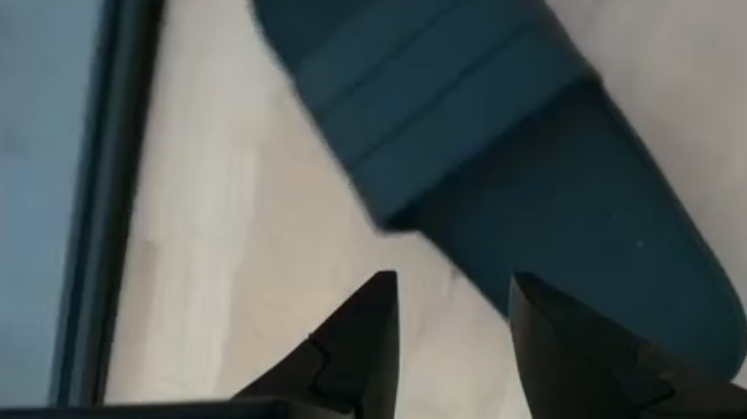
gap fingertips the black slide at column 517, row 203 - 96 millimeters
